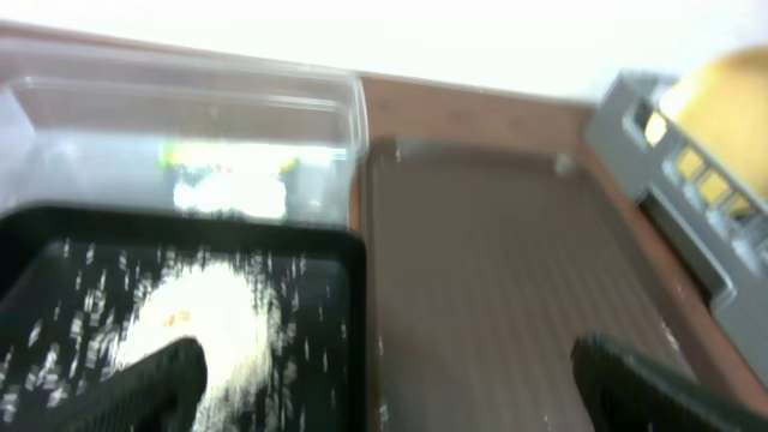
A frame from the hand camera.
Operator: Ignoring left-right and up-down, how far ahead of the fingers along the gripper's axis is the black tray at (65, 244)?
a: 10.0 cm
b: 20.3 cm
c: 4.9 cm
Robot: b
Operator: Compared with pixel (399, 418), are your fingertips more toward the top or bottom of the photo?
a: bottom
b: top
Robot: b
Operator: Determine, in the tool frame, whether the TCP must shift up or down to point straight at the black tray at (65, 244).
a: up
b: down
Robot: b
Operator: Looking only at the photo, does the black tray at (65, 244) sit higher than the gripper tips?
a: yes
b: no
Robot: a
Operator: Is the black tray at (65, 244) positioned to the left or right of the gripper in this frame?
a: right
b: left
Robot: b
